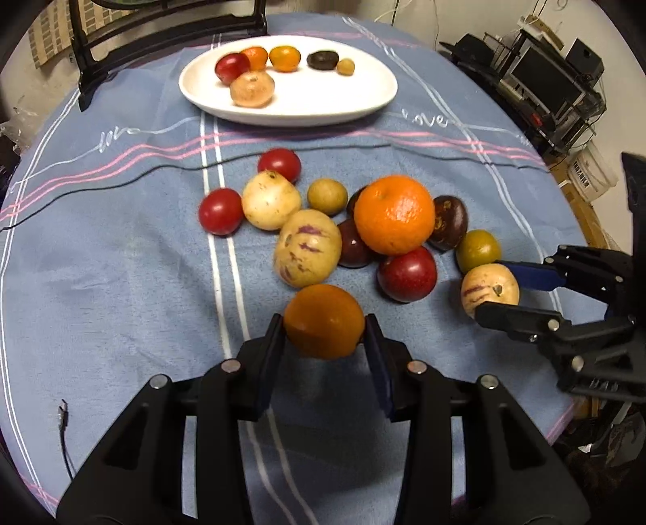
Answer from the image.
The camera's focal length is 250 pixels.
Can you tell how much farther the camera is from the blue cloth @ (121, 283) than from the small orange fruit @ (323, 321) (m)? Roughly is fine.
0.03
Tell me the distance between the camera and the white plate @ (323, 101). (Unit: m) Roughly is fine.
0.23
Which one is more distant from the lens: the surface at (235, 435) or the surface at (357, 73)?
surface at (357, 73)
Please report the distance between the lens and the surface at (280, 212). (Unit: m) Roughly is fine.
0.15
